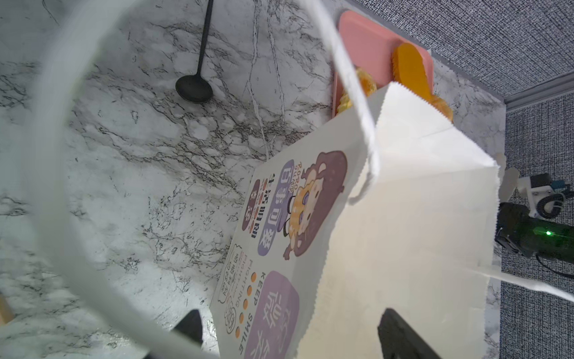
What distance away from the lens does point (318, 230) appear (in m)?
0.12

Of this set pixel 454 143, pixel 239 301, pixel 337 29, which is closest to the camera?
pixel 454 143

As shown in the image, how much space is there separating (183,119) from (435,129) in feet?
1.03

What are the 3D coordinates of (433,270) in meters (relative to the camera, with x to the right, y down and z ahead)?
(0.112, 0.065, 0.168)

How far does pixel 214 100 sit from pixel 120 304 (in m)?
0.29

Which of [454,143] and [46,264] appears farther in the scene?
[46,264]

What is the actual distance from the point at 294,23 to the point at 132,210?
397 mm

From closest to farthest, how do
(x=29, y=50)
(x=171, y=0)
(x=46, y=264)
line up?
(x=46, y=264)
(x=29, y=50)
(x=171, y=0)

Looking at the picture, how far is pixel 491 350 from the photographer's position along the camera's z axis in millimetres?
554

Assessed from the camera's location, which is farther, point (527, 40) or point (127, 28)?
point (527, 40)

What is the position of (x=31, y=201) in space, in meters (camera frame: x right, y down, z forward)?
(-0.293, 0.024, 0.261)

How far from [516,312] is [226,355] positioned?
0.80 m

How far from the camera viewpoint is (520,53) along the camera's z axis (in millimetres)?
564

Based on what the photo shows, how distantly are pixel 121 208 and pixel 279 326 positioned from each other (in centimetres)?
27.3

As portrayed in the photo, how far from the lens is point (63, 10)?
0.981 feet

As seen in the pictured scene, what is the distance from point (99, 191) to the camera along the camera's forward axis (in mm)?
286

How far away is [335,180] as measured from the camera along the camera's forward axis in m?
0.13

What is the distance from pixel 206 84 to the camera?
1.137ft

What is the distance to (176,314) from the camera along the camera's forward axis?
0.30m

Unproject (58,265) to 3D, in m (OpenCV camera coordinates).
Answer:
(-0.268, 0.094, 0.261)

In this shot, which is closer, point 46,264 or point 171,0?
point 46,264

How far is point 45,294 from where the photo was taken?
0.25 metres

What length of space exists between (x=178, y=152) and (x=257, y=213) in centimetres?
16.3
